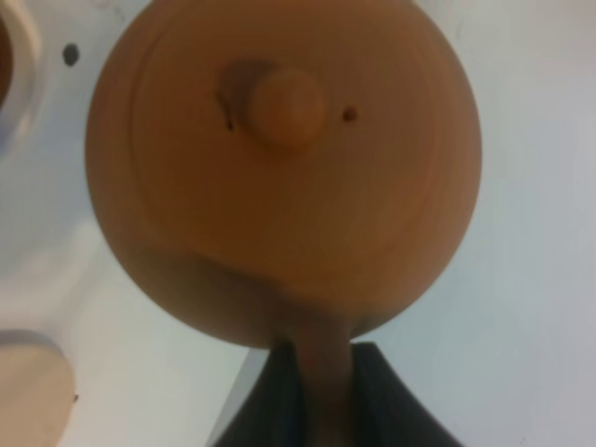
How far do you reckon pixel (400, 351) is from pixel (43, 131)? (Unit: millimeters) A rough figure will do. Leave out the unit.

387

What's the 3D distance pixel (535, 424) to pixel (83, 320)? (Unit: millimeters) A rough figure will do. Leave out the unit.

420

Is pixel (400, 351) nearer to the camera than pixel (83, 320), or the other way round?

pixel (83, 320)

I want to know how far pixel (535, 424) is from the camera. (Unit: millimeters) A rough figure will do. Leave out the unit.

513

